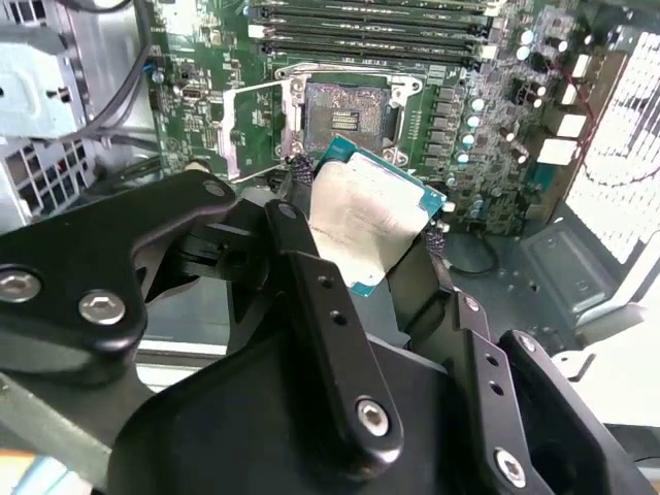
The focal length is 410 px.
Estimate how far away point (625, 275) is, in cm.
22.2
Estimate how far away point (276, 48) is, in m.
0.272
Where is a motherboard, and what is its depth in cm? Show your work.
Location: (443, 88)
Opposite edges: (155, 117), (586, 117)
Apparent size = 586 - 155 = 431 px
Physical size ≈ 30.3 cm
Depth = focal length · physical size / apparent size = 410 · 30.3 / 431 = 28.8 cm
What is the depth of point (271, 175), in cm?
32.5
